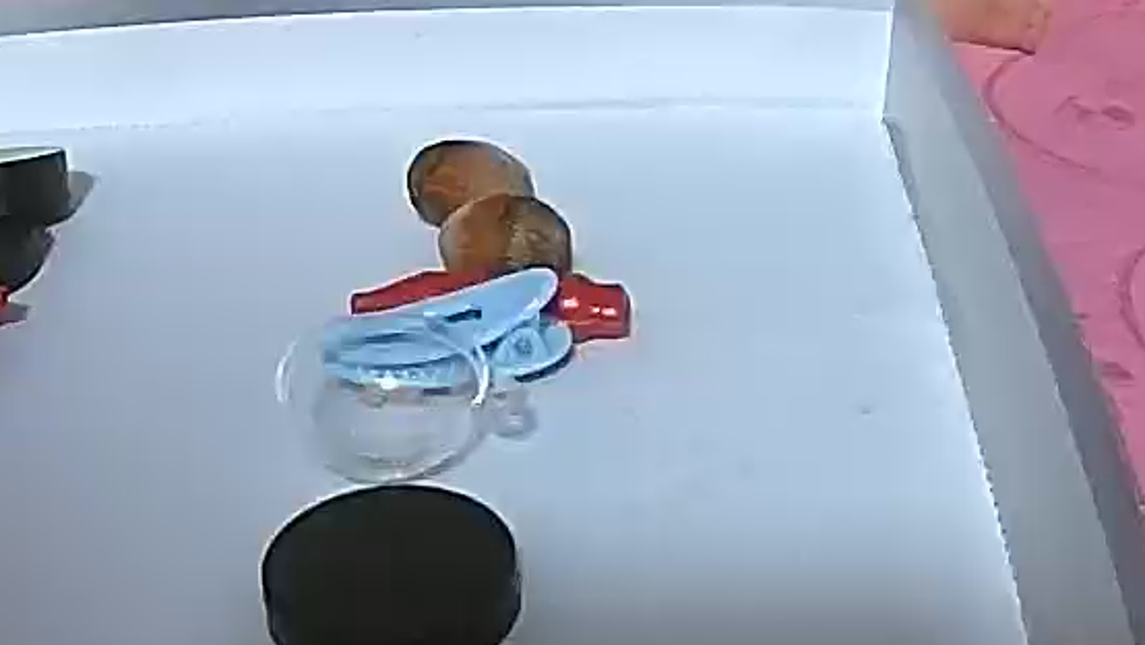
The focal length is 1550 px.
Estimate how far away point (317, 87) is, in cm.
32.8
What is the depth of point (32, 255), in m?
0.273
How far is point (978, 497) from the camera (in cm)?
21.8
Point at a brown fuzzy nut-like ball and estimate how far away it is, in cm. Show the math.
Location: (501, 234)
Endpoints: (439, 235), (569, 235)
Apparent size = 569 − 439 = 130 px
True size ≈ 2.2 cm
Depth = focal length × true size / apparent size = 1550 × 2.2 / 130 = 26.2 cm
